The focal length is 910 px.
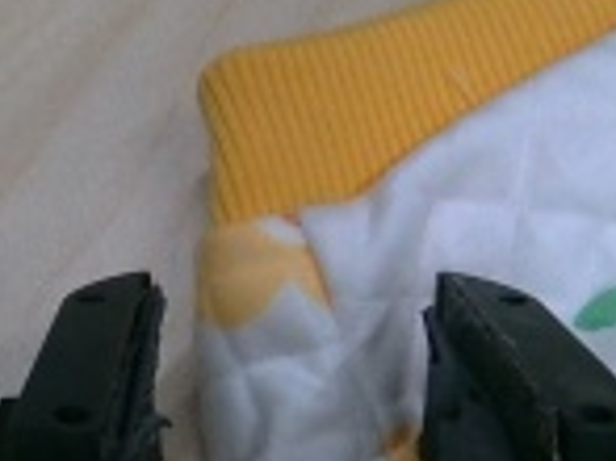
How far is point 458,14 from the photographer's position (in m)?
0.121

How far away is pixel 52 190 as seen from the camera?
0.407ft

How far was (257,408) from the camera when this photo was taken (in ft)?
0.319

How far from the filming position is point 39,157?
4.95 inches

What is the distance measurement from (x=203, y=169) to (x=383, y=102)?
2.9 cm

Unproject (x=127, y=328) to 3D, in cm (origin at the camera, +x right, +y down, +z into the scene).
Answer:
(-1.7, 0.9, 8.4)

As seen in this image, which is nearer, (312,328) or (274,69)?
(312,328)

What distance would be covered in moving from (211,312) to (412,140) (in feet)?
0.104

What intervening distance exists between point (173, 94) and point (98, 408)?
0.070 m

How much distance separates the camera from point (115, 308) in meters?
0.088

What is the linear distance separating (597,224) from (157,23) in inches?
2.73

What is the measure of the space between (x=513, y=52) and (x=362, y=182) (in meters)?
0.027

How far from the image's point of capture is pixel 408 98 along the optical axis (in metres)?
0.114

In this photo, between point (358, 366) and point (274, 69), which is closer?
point (358, 366)

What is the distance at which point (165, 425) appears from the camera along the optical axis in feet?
0.355

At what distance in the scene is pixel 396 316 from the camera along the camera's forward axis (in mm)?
92

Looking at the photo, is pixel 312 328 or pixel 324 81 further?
pixel 324 81

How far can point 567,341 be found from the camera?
7.9cm

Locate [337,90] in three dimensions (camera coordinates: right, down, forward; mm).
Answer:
(3, -17, 114)

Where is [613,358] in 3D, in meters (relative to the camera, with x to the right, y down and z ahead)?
(0.030, 0.013, 0.093)
